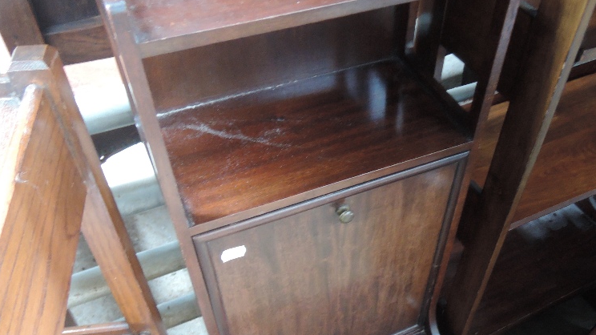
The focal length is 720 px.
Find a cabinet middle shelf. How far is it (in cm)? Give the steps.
Position in the image: (302, 141)
Edges: (172, 167), (444, 110)
Apparent size = sqrt((444 - 172)^2 + (167 - 110)^2) = 278 px
True size ≈ 37.9 cm
Depth = focal length * true size / apparent size = 720 * 37.9 / 278 = 98.2 cm
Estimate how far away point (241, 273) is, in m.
0.998
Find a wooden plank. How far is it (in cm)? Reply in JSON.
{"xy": [108, 226], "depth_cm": 102.1}
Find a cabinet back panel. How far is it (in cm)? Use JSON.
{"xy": [329, 278], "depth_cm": 110.1}
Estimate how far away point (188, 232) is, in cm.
88.6
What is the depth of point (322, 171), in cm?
94.4
